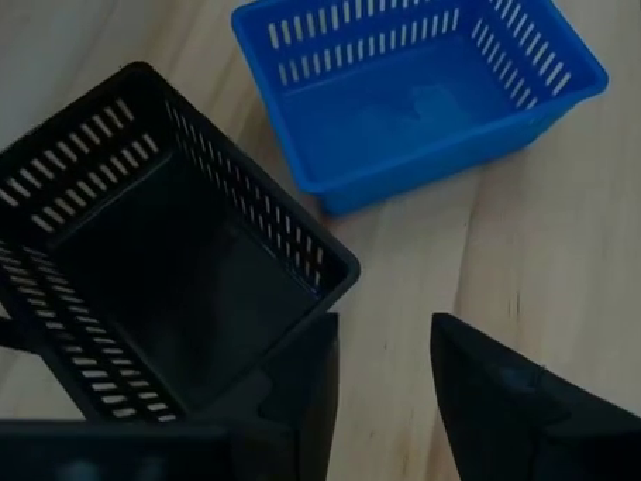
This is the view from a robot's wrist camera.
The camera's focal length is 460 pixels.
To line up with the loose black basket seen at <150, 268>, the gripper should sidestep left.
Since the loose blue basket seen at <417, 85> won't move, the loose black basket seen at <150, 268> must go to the right in the image to meet it.
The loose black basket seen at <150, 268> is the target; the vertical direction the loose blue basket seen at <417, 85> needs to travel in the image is down.
